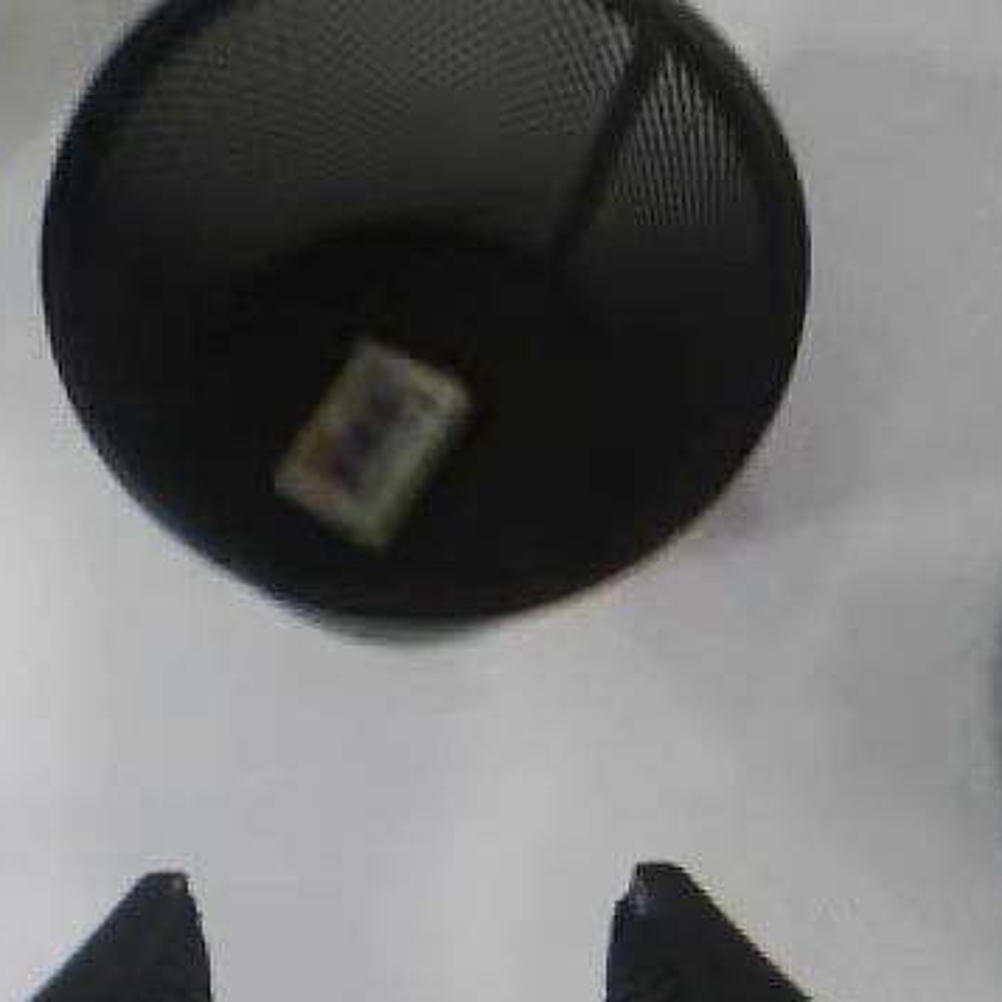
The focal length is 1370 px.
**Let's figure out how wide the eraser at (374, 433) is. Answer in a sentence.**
The eraser at (374, 433) has a width of 2.3 centimetres.

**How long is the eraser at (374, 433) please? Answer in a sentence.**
The real-world length of the eraser at (374, 433) comes to approximately 3.2 centimetres.

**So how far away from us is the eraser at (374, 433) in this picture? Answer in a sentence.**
In camera coordinates, the eraser at (374, 433) has a depth of 24.0 centimetres.

